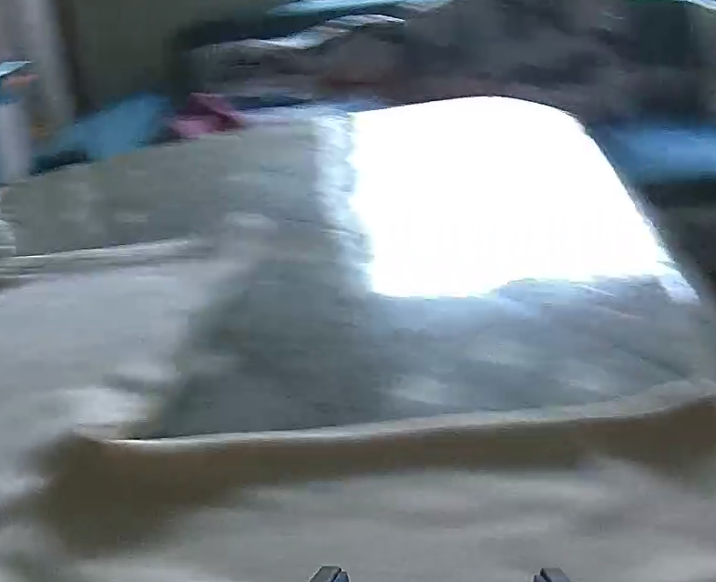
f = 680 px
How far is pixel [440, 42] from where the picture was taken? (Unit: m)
~1.826 m
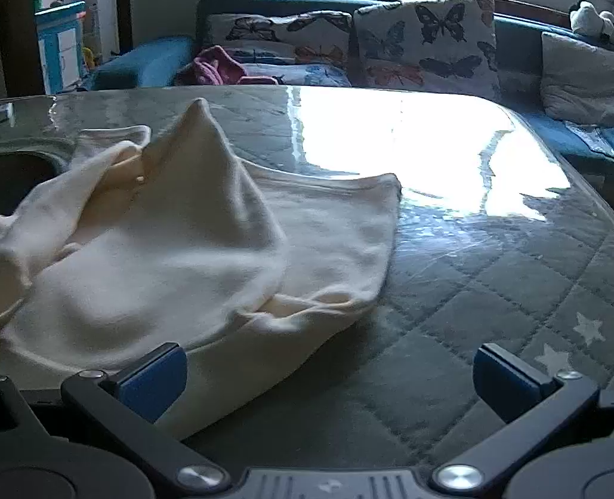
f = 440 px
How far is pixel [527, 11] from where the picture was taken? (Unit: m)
~1.971 m
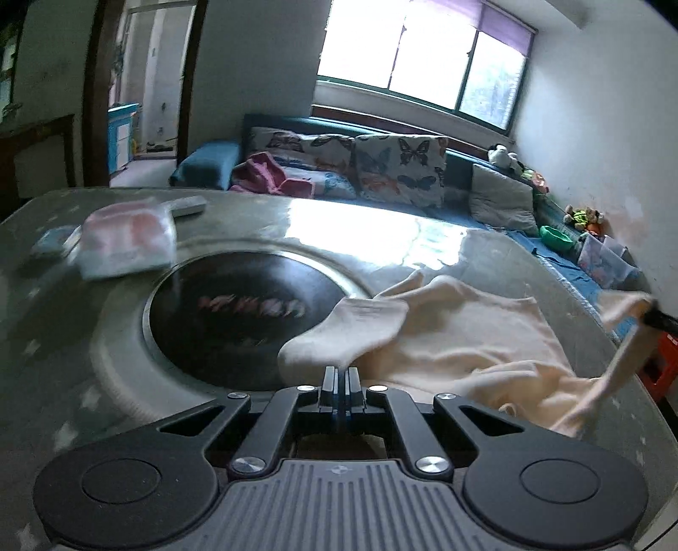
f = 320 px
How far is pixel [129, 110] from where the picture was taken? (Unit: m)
~2.065 m
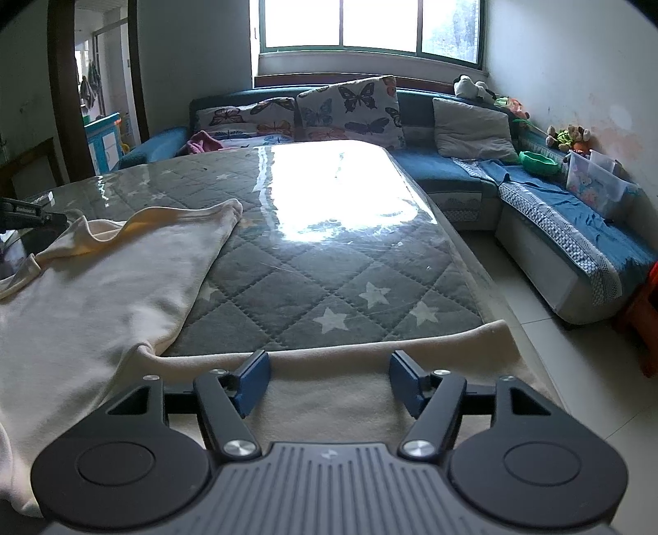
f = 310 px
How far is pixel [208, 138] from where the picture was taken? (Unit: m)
~1.396 m
